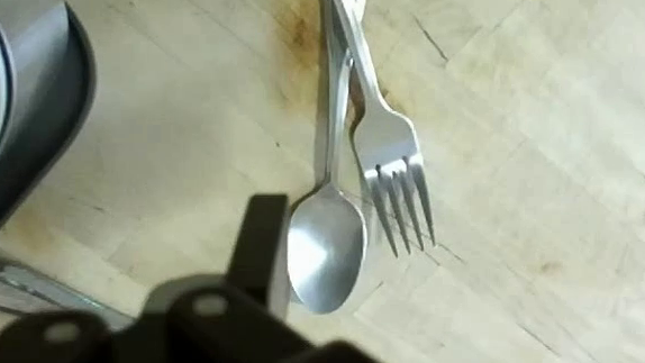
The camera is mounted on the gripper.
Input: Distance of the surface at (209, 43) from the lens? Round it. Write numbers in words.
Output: thirty-four centimetres
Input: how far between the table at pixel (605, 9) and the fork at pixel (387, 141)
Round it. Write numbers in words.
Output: eleven centimetres
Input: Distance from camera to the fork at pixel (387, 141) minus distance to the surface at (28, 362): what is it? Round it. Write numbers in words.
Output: twenty-five centimetres
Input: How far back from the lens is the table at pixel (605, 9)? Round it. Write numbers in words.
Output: thirty-four centimetres
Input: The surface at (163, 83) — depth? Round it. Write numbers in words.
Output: thirty-four centimetres
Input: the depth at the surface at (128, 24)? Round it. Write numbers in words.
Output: thirty-three centimetres
